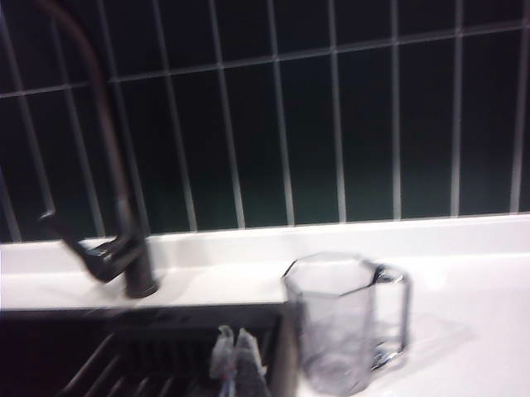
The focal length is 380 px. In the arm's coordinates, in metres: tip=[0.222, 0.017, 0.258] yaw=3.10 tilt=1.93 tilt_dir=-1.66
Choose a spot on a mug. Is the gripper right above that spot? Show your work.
Mug: at (339, 323)
Where the gripper would land: below the picture
Gap right in the picture ≈ 0.049 m
Gap up in the picture ≈ 0.186 m
Picture right, in the arm's axes = (cos(yaw), sin(yaw)) = (cos(3.10), sin(3.10)) = (-0.999, 0.042)
Picture up, in the arm's axes = (-sin(yaw), cos(yaw)) = (-0.042, -0.999)
Move = gap right · picture right + gap up · picture up = 0.049 · (-0.999, 0.042) + 0.186 · (-0.042, -0.999) = (-0.057, -0.184) m
Target = tip + move = (0.222, 0.017) + (-0.057, -0.184) = (0.165, -0.167) m
Length of the move = √((-0.057)² + (-0.184)²) = 0.193 m
Lined up (within 0.02 m)? 0.193 ≥ 0.02, so no
